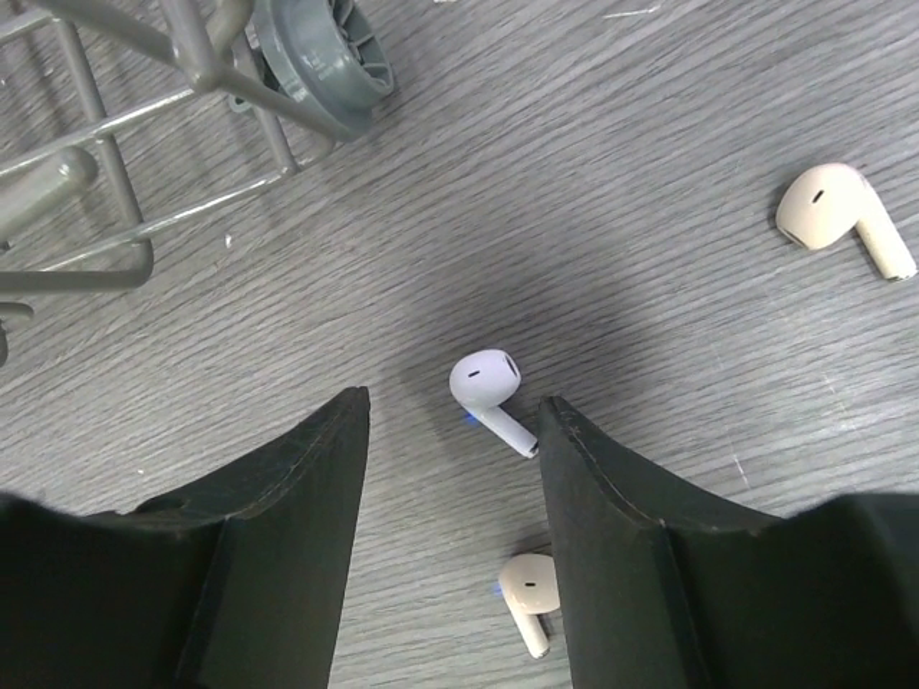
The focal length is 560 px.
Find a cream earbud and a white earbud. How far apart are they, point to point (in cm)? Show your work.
Cream earbud: at (527, 582), depth ≈ 14.6 cm
White earbud: at (486, 376), depth ≈ 14.3 cm
Offset across the image ≈ 5.5 cm
Depth offset = 14.6 - 14.3 = 0.3 cm
Straight-line distance = sqrt(offset across the image^2 + depth offset^2) = sqrt(5.5^2 + 0.3^2) = 5.5 cm
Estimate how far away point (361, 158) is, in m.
0.16
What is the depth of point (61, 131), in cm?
18.9
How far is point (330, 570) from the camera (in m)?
0.11
